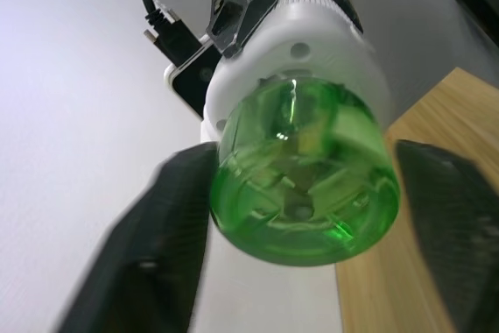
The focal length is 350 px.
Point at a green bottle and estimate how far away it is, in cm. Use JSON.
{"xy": [304, 194], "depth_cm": 8.7}
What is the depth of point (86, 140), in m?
0.41
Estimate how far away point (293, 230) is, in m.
0.09
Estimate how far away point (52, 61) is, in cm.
46.8
